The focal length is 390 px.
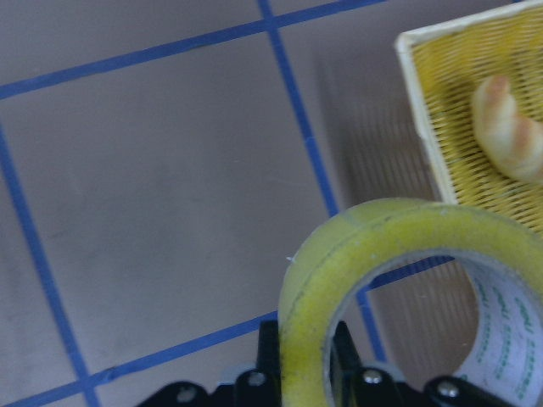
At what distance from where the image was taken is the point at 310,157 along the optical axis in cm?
33.6

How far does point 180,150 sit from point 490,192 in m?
0.276

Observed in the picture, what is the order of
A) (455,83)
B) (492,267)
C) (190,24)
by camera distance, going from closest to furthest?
(492,267) < (190,24) < (455,83)

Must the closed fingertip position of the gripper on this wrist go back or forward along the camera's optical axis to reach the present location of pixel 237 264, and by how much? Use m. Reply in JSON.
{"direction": "forward", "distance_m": 0.167}

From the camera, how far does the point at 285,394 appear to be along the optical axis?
0.138 metres

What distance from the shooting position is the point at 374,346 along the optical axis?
0.342 meters

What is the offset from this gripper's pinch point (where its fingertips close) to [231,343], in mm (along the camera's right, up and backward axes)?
(-48, -59, -166)

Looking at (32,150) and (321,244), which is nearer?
(321,244)

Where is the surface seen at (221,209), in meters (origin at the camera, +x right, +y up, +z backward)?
(-0.045, -0.007, -0.325)

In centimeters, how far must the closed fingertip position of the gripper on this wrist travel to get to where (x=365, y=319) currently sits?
19.8

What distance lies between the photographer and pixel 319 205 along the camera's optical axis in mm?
337

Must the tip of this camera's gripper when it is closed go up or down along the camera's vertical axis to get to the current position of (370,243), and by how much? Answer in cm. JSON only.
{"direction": "up", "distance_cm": 4.5}

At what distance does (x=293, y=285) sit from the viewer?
0.151 meters

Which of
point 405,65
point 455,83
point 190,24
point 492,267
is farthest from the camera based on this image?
point 455,83

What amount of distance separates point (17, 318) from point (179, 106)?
0.687 ft

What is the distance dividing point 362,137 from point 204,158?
137mm

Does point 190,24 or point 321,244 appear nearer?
point 321,244

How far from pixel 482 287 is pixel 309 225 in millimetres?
173

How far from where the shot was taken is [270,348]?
13.4cm

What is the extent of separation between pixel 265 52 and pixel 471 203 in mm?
225

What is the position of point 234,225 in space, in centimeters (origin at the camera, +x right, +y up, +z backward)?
(-3.5, -2.1, -32.7)

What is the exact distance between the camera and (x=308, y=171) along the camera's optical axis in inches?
13.21

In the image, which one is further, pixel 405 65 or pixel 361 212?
pixel 405 65

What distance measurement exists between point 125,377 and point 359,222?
0.264 metres

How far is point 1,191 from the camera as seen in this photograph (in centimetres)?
30.2

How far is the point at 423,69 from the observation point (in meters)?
0.330

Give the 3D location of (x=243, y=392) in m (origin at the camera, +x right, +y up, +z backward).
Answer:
(-0.009, -0.052, -0.107)
